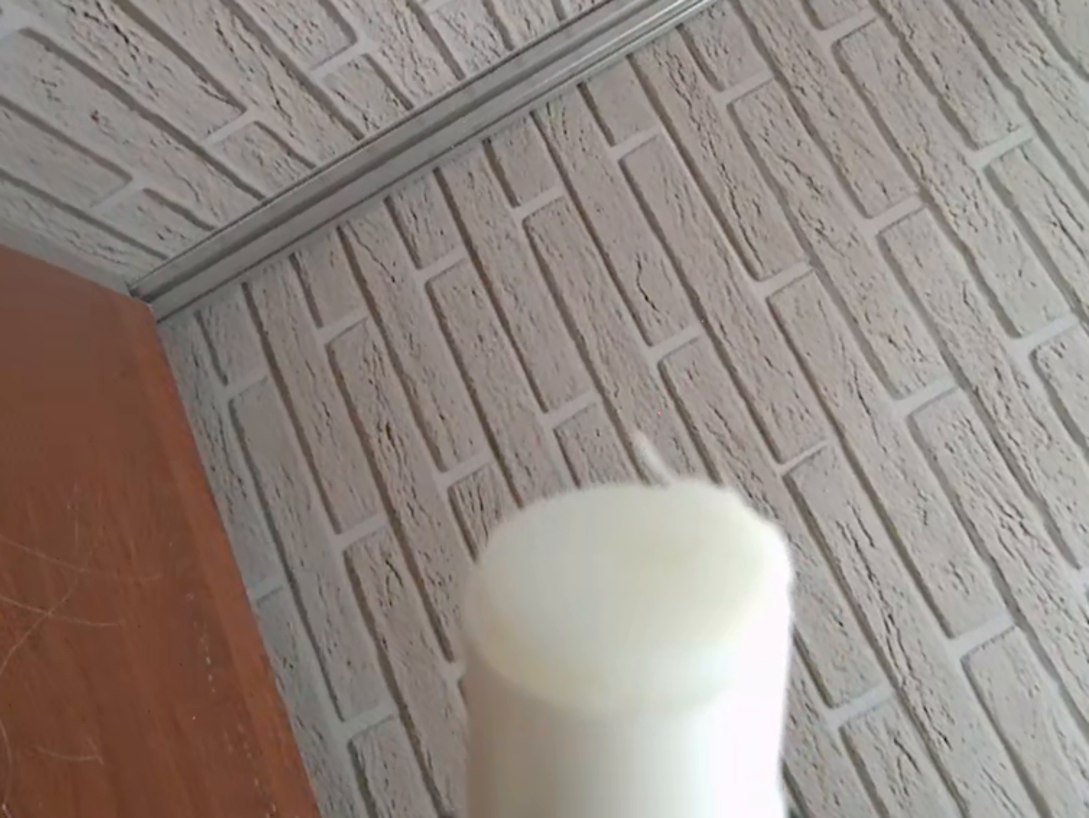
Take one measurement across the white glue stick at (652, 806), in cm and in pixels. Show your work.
Real span ≈ 2.3 cm
Opposite edges: (464, 804), (786, 809)
Span in pixels = √((786 - 464)² + (809 - 804)²) = 322 px
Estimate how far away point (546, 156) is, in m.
0.790
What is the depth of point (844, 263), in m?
0.725
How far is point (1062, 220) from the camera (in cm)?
70.0
